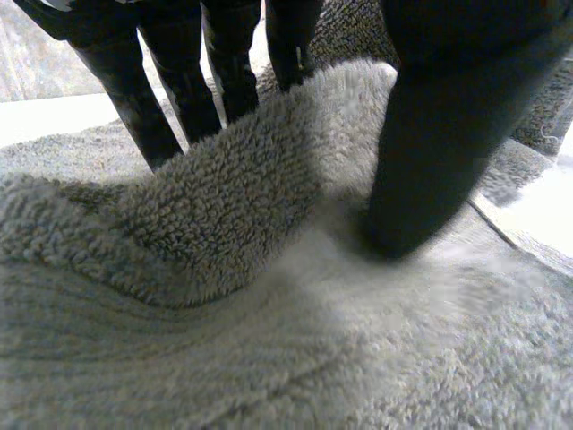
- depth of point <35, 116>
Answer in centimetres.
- 45.8 centimetres
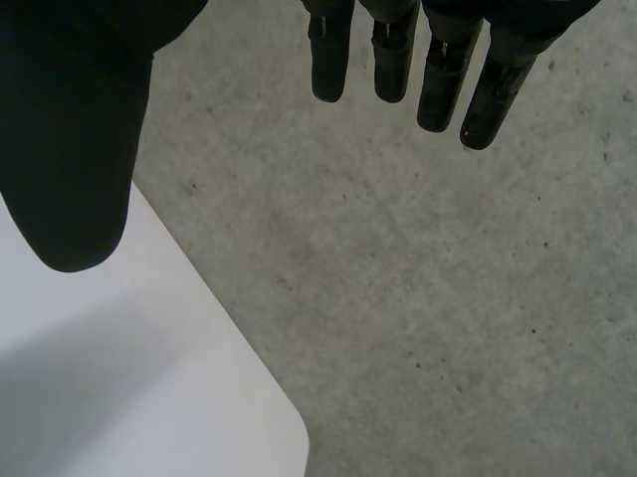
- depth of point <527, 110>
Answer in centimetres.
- 54.0 centimetres
